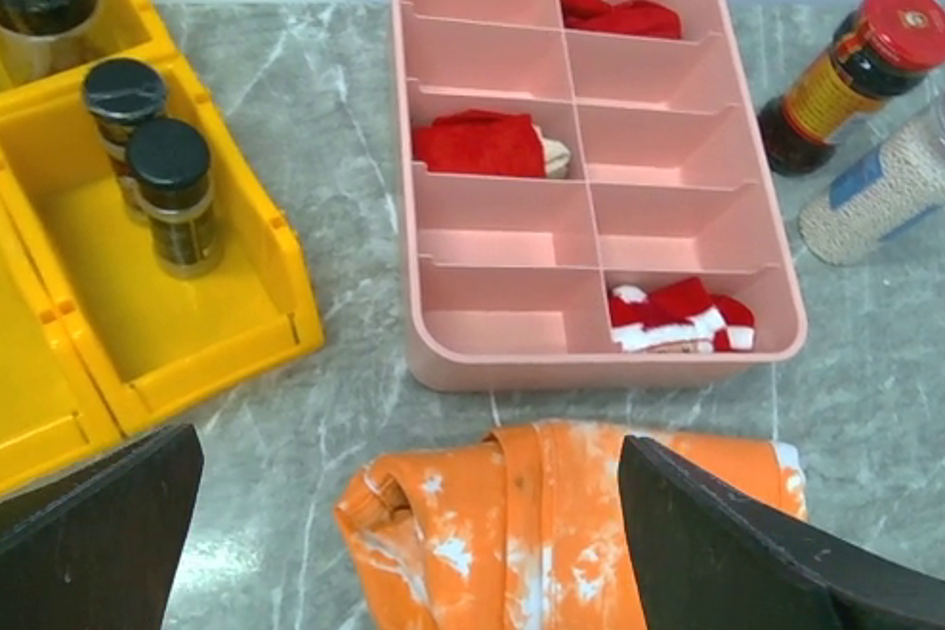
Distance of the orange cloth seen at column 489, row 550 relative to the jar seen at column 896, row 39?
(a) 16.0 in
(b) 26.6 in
(a) 16.0 in

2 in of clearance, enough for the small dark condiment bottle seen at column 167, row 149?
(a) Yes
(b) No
(a) Yes

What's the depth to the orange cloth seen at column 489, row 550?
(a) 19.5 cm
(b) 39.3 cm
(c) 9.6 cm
(b) 39.3 cm

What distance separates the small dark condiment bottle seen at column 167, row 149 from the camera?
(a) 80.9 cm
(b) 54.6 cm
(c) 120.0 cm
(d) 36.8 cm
(d) 36.8 cm

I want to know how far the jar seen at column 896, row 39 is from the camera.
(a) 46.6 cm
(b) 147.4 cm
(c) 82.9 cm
(a) 46.6 cm

